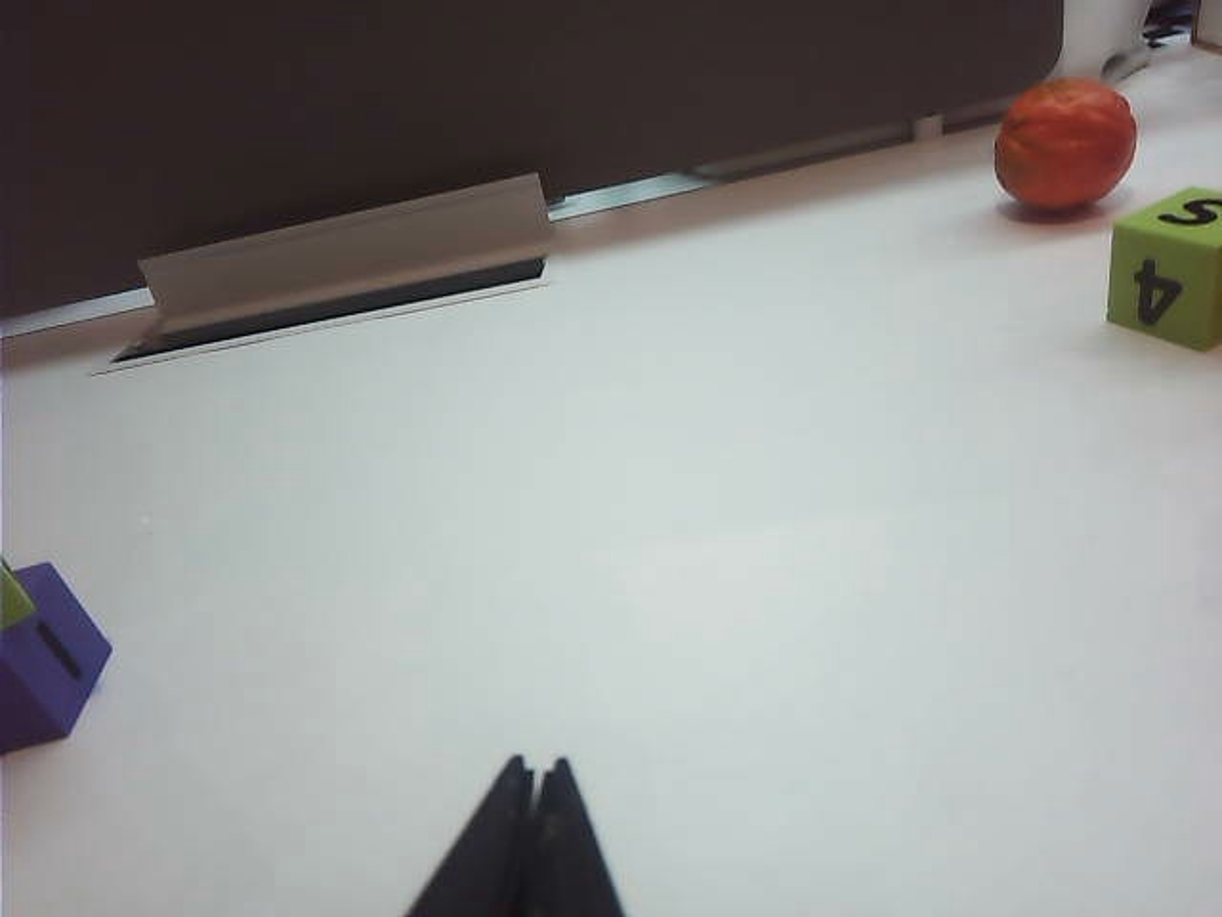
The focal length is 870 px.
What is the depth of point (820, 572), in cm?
32.3
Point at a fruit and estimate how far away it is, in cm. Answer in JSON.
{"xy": [1066, 142], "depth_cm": 50.0}
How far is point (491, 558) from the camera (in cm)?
37.6
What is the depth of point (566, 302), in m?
0.607
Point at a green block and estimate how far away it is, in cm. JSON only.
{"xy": [1165, 281], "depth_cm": 38.9}
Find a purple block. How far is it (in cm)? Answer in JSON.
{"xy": [52, 654], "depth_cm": 34.6}
